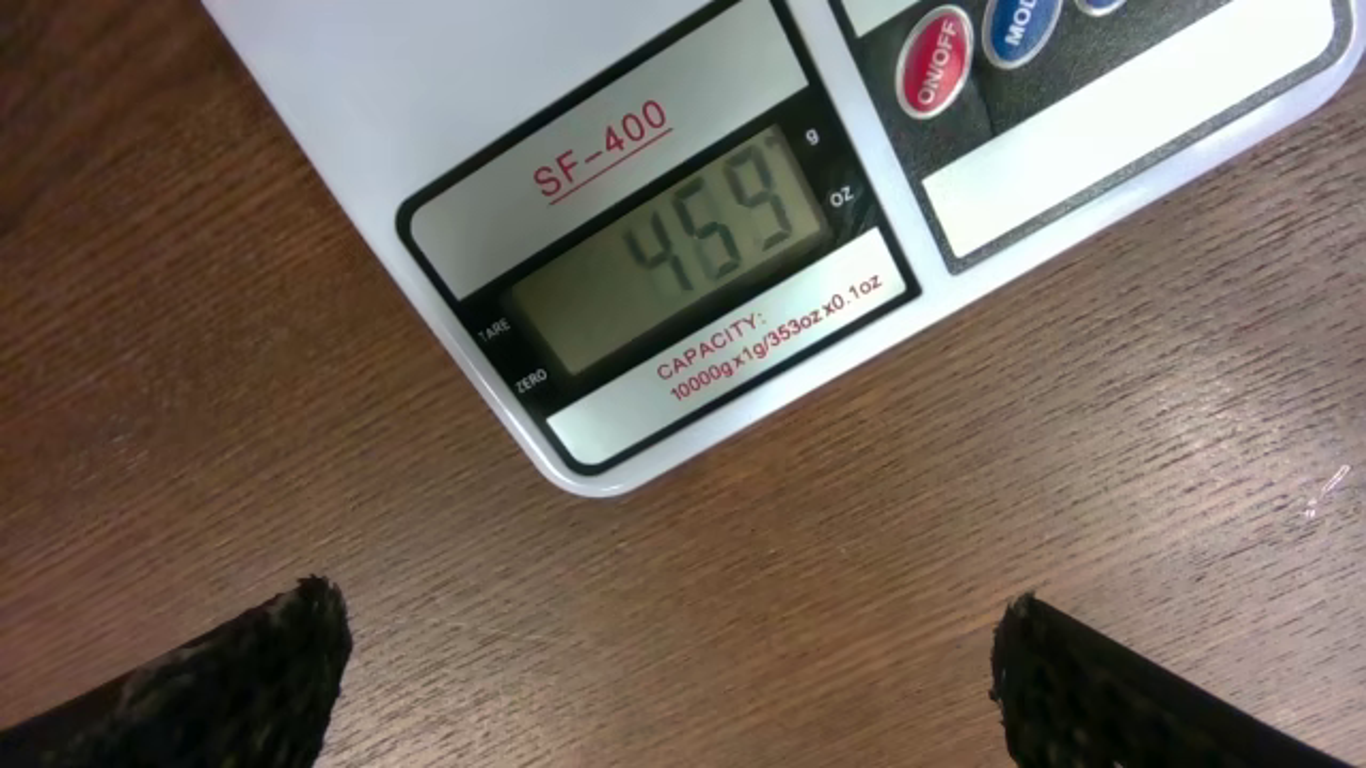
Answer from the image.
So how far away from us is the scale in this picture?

Approximately 109 millimeters.

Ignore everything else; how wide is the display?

Best guess: 17 millimeters.

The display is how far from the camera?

111 millimeters, roughly.

